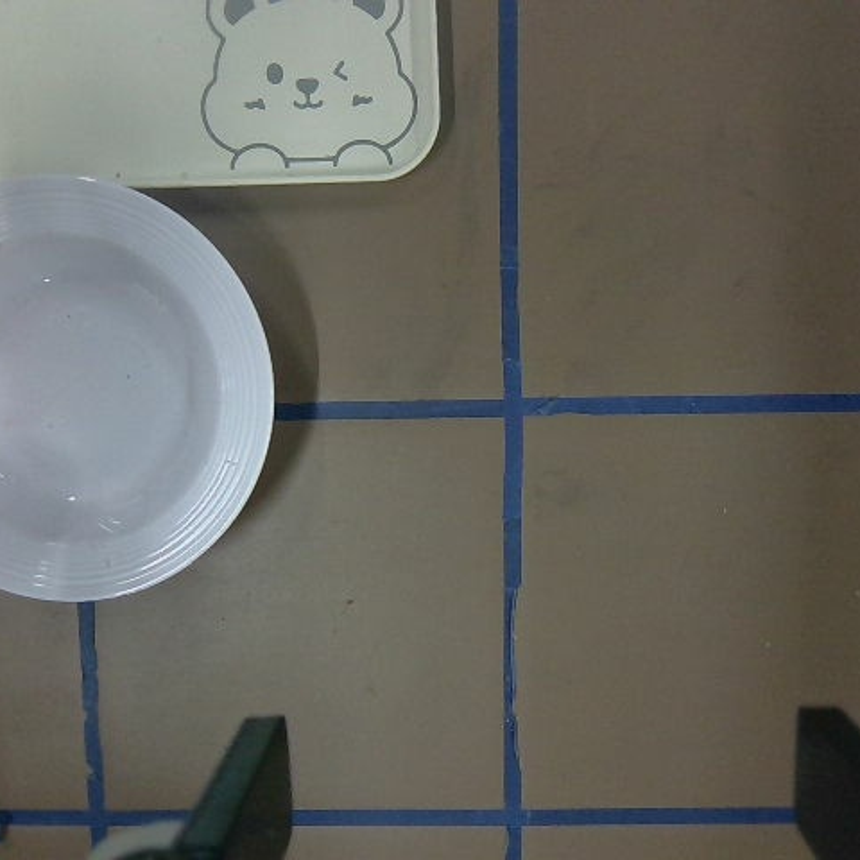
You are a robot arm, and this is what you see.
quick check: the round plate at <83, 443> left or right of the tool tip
left
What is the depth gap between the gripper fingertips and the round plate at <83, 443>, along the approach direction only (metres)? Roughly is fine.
0.31
